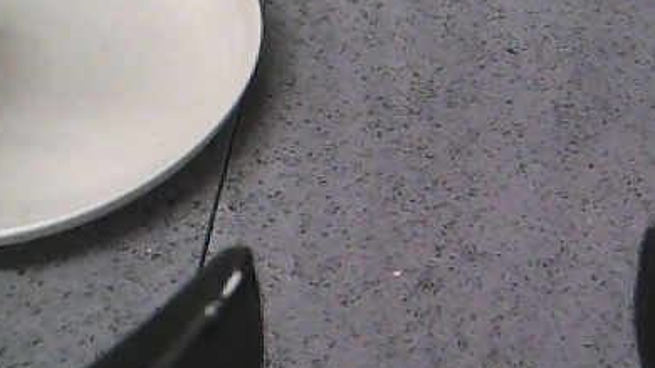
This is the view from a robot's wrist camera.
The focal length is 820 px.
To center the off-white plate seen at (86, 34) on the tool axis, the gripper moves 16.9 cm left and 4.7 cm down.
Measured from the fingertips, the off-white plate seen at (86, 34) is 31.9 cm away.
